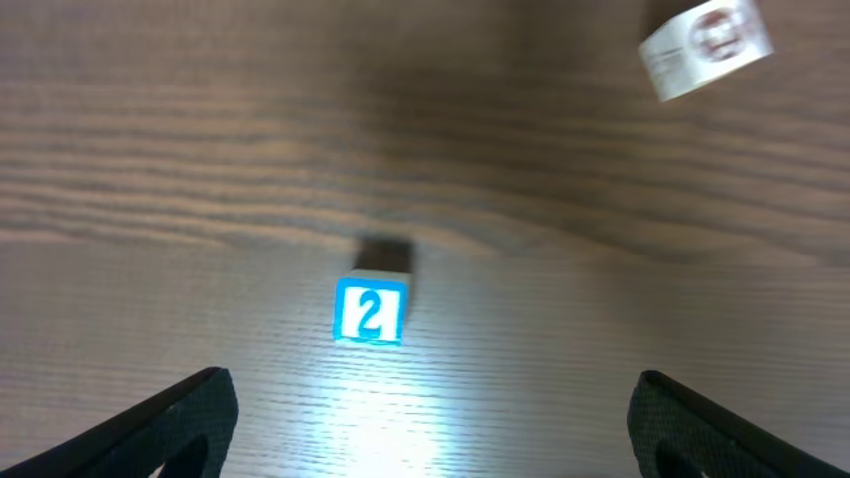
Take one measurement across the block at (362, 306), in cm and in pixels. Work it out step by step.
True size: about 3.1 cm
Endpoints: (335, 304), (405, 310)
Size in the image = sqrt((405 - 335)^2 + (310 - 304)^2) = 70 px
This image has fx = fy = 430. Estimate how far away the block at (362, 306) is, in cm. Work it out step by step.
Distance = focal length * true size / size in the image = 430 * 3.1 / 70 = 19.0 cm
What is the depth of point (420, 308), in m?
0.219
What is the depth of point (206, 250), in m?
0.221
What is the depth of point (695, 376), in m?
0.217
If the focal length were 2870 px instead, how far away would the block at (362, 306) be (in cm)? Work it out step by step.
Distance = focal length * true size / size in the image = 2870 * 3.1 / 70 = 127.1 cm
